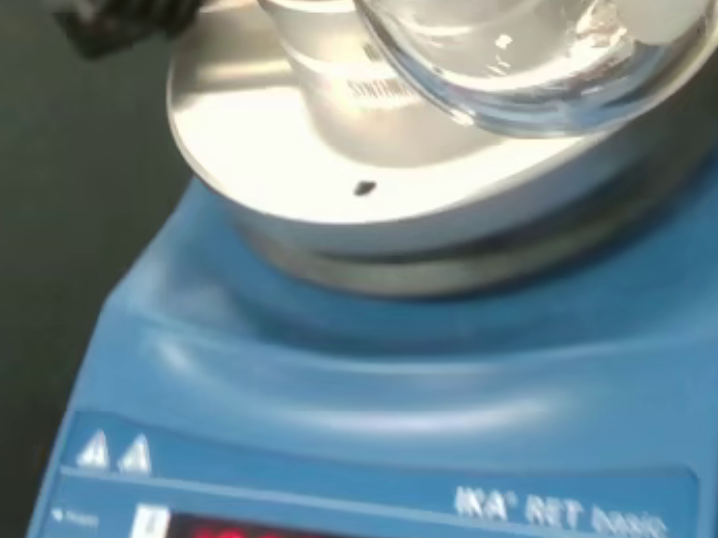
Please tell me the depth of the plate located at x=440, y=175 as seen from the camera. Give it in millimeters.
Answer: The z-distance from the camera to the plate located at x=440, y=175 is 260 mm.
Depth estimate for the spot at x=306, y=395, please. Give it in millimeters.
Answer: Looking through the camera, the spot at x=306, y=395 is about 277 mm away.
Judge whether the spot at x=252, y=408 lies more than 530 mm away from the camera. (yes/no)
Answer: no
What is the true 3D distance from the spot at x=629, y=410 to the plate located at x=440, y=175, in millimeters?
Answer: The vector from the spot at x=629, y=410 to the plate located at x=440, y=175 has a length of 61 mm.
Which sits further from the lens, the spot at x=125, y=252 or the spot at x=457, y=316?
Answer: Looking at the spot at x=457, y=316 and the spot at x=125, y=252, the one further back is the spot at x=125, y=252.
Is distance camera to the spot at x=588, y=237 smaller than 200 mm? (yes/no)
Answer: no
